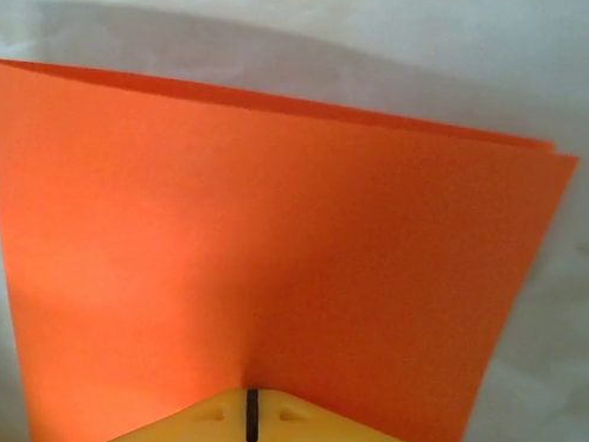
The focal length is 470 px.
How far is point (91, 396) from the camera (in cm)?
10.7
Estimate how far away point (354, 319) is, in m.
0.08
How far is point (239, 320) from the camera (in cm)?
8.5
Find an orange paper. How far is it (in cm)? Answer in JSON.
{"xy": [207, 238], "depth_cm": 8.2}
